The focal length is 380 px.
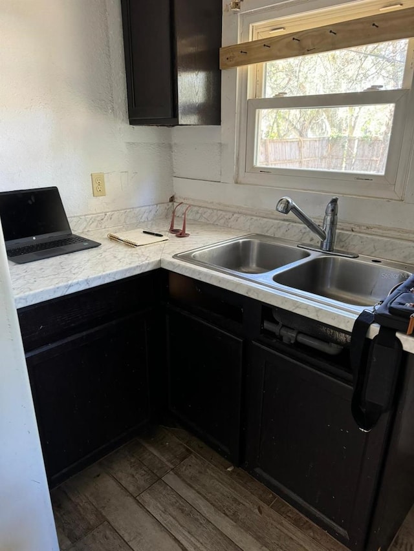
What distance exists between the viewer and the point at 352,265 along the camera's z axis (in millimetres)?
1562

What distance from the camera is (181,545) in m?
1.37

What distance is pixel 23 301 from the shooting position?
120 centimetres

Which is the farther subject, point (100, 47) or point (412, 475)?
point (100, 47)

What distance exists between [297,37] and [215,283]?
42.9 inches

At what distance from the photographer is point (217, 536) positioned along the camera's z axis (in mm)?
1398

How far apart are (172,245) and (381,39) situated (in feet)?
3.72

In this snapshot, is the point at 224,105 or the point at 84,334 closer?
the point at 84,334

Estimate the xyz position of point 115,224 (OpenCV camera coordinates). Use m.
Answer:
(-0.50, -0.28, 2.08)

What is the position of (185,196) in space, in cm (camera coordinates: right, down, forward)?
(-13, -47, 228)

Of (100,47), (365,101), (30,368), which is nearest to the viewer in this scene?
(30,368)

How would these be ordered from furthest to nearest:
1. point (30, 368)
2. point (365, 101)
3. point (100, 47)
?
point (100, 47) > point (365, 101) > point (30, 368)

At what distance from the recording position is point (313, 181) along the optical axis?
5.71ft

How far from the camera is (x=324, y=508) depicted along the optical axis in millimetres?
1329

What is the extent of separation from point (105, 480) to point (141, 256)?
968 mm

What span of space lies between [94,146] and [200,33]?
729 millimetres

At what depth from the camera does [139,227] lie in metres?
2.11

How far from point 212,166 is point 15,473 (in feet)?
5.47

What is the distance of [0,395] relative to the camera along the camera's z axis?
2.71 ft

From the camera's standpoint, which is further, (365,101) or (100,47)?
(100,47)

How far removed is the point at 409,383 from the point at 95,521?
124 centimetres

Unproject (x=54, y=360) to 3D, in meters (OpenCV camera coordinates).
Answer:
(-0.54, 0.30, 1.36)

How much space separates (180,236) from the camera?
1.87 metres
